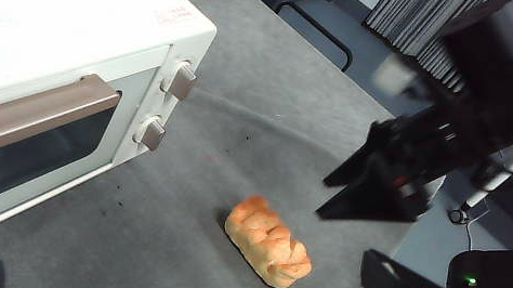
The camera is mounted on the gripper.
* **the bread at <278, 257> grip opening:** 56 mm.
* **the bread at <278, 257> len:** 103 mm.
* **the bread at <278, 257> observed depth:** 522 mm.
